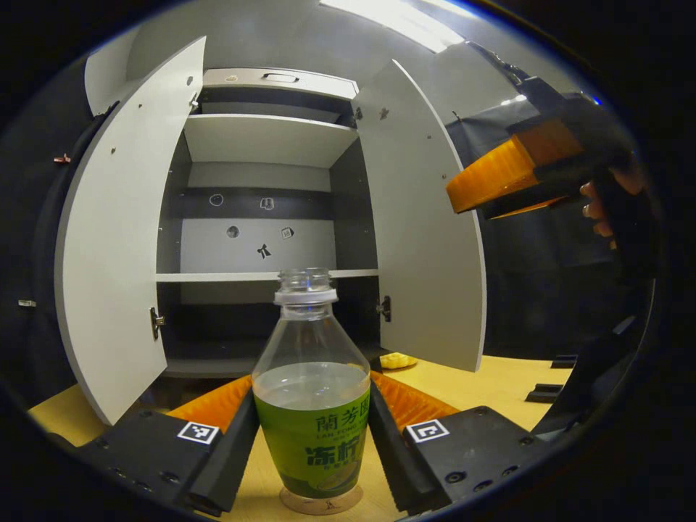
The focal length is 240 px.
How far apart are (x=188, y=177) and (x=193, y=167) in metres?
0.047

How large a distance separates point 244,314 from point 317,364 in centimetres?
60.9

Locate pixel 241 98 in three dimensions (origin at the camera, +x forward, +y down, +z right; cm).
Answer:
(49.9, -58.6, -30.4)

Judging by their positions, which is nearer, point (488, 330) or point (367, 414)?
point (367, 414)

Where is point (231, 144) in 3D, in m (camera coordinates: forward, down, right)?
(0.556, -0.408, -0.336)

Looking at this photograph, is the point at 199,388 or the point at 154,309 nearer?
the point at 154,309

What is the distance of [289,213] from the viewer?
733mm

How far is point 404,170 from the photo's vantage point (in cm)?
42.7

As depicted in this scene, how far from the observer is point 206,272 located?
0.595 metres

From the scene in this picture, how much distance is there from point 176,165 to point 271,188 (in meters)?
0.336

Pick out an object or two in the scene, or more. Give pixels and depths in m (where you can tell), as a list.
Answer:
- wooden table (486, 384): 0.449 m
- white cabinet (269, 138): 0.566 m
- clear bottle (312, 406)
- round wooden coaster (321, 504)

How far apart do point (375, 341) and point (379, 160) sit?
0.492 m

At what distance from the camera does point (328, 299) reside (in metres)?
0.106

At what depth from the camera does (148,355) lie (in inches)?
9.22

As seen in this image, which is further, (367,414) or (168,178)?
(168,178)

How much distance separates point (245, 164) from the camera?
0.678 meters

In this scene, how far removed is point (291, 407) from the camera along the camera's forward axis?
3.11 inches

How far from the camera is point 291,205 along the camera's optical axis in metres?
0.738
